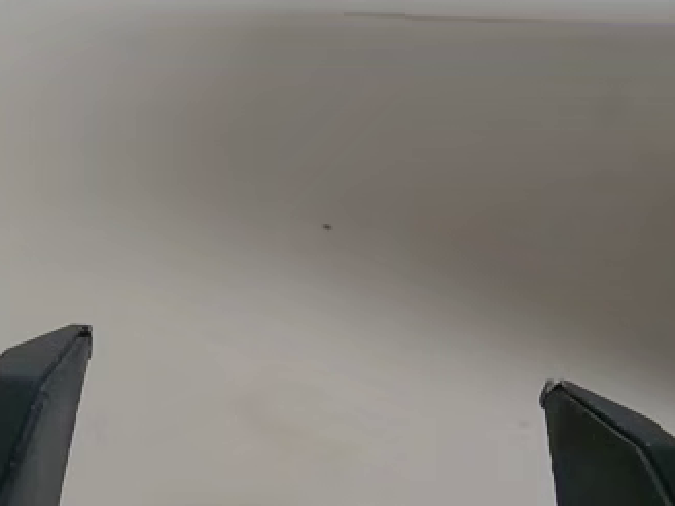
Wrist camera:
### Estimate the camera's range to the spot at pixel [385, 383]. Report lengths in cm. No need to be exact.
~19 cm.

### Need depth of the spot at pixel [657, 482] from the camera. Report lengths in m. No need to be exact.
~0.08 m.

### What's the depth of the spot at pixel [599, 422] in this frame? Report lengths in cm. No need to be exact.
~9 cm.

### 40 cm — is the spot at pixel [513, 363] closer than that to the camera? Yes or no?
Yes.

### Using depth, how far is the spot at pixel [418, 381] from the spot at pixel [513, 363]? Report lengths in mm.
~24 mm.

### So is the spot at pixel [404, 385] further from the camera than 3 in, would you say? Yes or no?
Yes.

